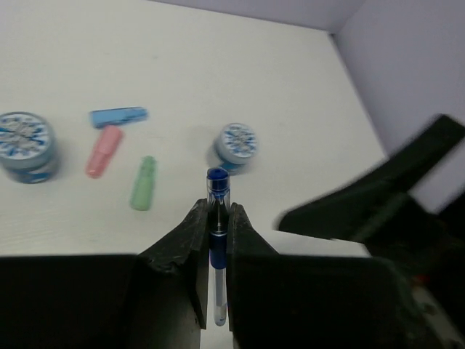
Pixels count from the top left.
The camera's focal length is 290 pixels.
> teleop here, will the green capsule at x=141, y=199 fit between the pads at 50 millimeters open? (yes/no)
yes
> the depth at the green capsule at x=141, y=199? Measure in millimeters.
403 millimeters
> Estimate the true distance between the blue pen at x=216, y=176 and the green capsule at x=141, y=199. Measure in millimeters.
312 millimeters
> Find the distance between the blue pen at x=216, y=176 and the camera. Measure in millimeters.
117 millimeters
